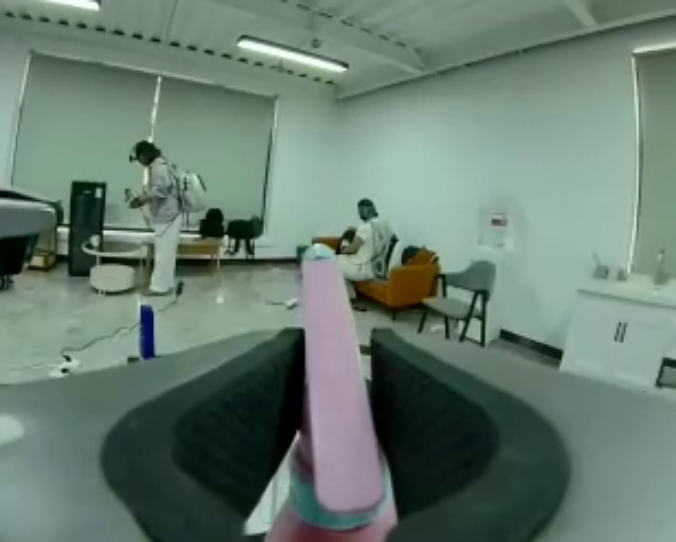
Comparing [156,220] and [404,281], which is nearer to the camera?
[156,220]

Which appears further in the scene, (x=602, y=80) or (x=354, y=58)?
(x=354, y=58)

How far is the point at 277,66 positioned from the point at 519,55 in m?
3.37

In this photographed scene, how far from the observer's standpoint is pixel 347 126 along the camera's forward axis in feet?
16.38

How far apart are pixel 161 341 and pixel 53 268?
2243 mm

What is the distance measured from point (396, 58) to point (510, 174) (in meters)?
1.78

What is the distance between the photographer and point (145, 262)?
3.88 m

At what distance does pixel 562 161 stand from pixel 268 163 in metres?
4.03

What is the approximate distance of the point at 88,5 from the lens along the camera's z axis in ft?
5.71

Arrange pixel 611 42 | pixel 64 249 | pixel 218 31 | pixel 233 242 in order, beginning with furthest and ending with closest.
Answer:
pixel 233 242 > pixel 64 249 > pixel 218 31 > pixel 611 42

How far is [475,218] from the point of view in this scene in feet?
11.15

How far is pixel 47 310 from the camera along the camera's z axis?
2.49 metres

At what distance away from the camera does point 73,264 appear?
10.935ft

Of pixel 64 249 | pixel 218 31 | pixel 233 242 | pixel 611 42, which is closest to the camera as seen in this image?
pixel 611 42

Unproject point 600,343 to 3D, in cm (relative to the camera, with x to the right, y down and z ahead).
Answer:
(178.5, 60.7, 205.4)

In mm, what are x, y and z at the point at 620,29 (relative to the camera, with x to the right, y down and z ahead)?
(2449, -1817, 1796)

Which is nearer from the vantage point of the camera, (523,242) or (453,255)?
(523,242)

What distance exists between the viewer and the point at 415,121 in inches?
152.19

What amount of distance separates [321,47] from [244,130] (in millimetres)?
1840

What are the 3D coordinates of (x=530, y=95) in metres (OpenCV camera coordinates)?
(1.893, -1.576, 2.628)

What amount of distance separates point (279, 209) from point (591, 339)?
14.338 ft

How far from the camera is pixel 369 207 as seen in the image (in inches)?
144.91

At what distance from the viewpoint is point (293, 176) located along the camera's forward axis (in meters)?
5.15
